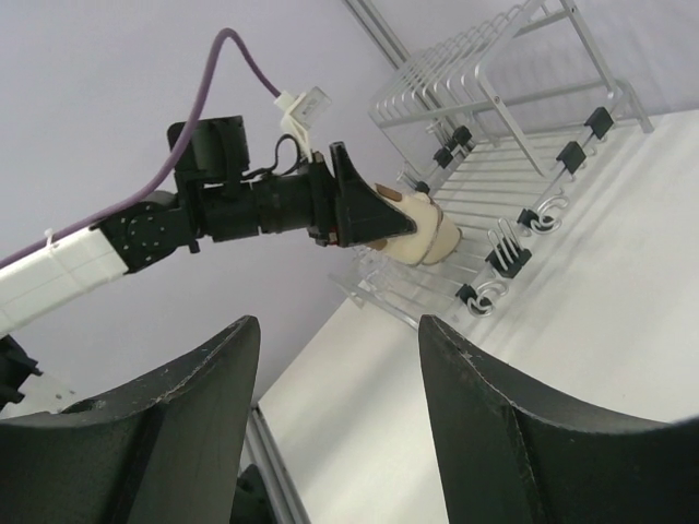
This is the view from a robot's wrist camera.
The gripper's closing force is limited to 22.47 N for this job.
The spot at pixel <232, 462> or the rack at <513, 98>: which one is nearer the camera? the spot at pixel <232, 462>
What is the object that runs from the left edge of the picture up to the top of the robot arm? It is a purple cable.
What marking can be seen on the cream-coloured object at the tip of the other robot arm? A brown band
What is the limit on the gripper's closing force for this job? 22.47 N
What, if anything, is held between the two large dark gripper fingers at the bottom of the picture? The two gripper fingers at the bottom are not holding anything.
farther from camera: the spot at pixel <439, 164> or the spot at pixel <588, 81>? the spot at pixel <439, 164>
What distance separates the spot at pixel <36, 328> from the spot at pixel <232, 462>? roughly 0.767 m
